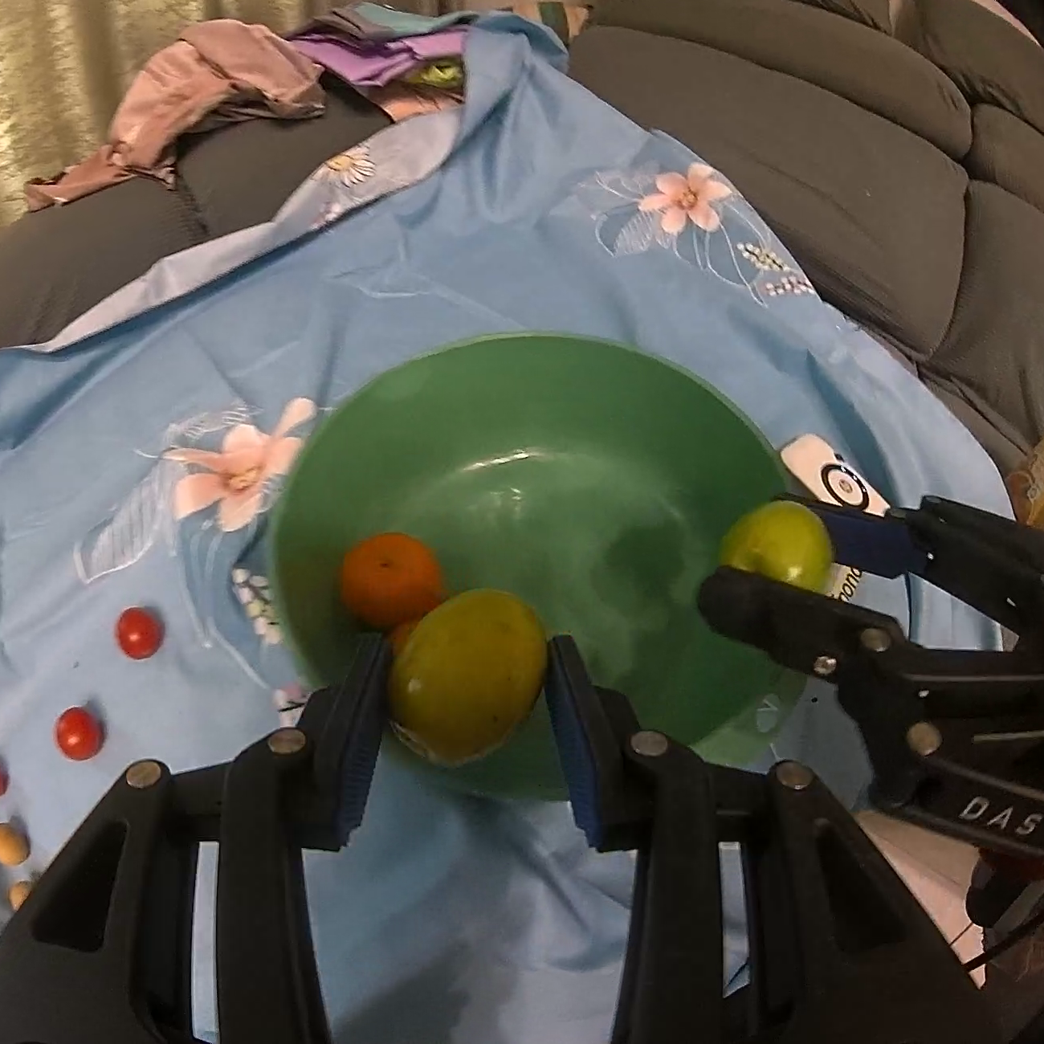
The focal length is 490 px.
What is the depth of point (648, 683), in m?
0.202
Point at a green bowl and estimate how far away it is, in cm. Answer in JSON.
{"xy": [577, 476], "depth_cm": 26.3}
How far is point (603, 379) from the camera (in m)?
0.236
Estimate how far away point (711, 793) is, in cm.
6.2
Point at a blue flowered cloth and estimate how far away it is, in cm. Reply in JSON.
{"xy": [104, 469], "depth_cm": 29.9}
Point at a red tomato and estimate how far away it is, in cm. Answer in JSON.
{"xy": [140, 632], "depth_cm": 21.4}
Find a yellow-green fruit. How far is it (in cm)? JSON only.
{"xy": [466, 679], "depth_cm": 9.7}
